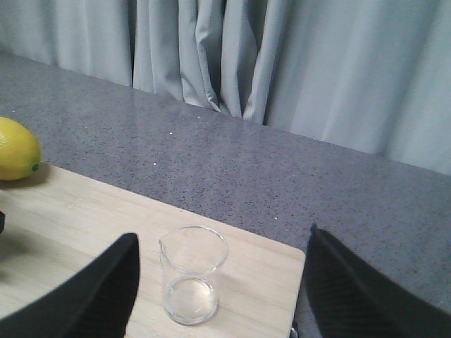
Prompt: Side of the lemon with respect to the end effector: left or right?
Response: left

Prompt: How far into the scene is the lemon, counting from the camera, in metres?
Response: 0.359

